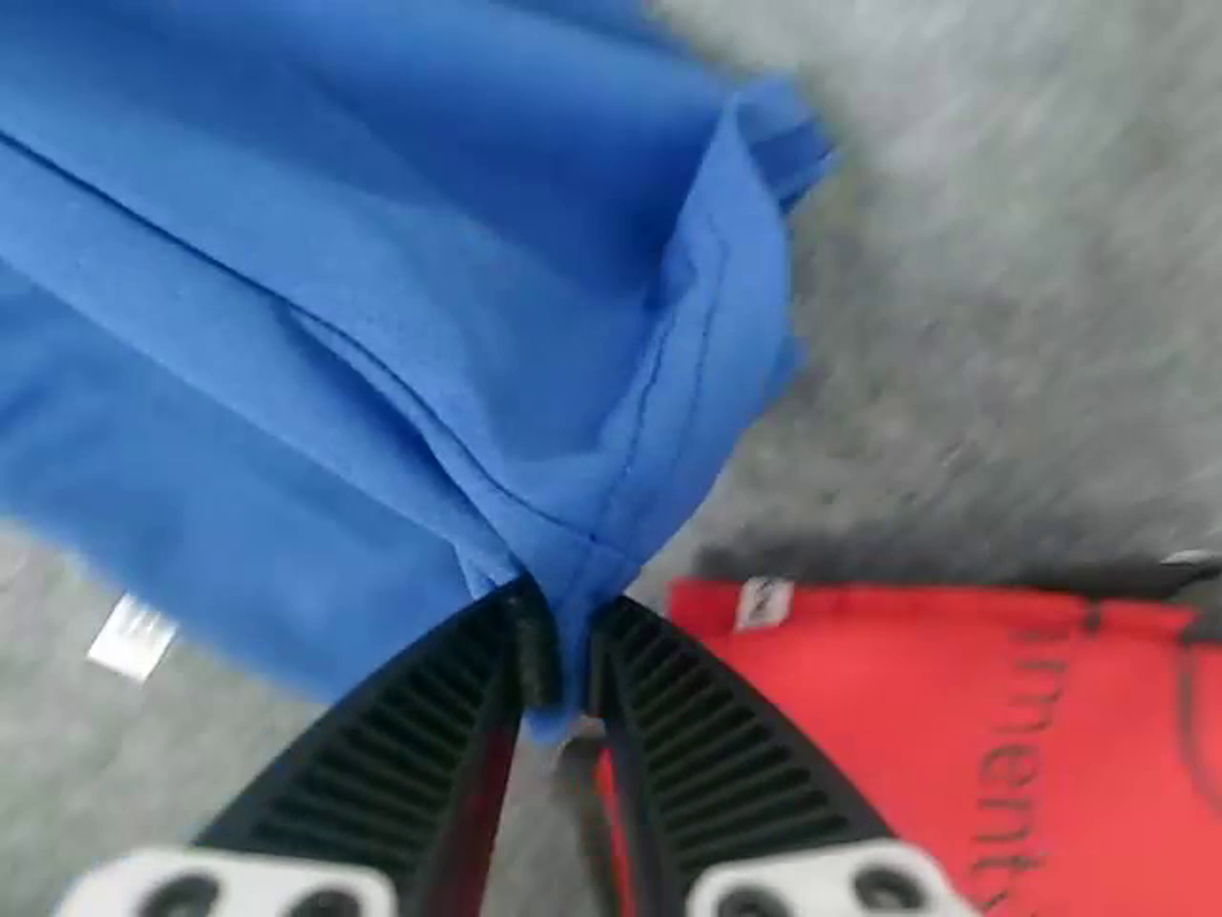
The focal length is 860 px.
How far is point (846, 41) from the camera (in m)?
0.186
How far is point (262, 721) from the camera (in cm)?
22.1
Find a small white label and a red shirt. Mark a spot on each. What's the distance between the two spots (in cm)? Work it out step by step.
Small white label: at (132, 637), depth: about 21.1 cm
Red shirt: at (955, 709), depth: about 18.1 cm
Gap across the image: about 19.0 cm
Depth gap = 21.1 - 18.1 = 3.0 cm
Distance = sqrt(gap across the image^2 + depth gap^2) = sqrt(19.0^2 + 3.0^2) = 19.2 cm
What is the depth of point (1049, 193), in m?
0.199
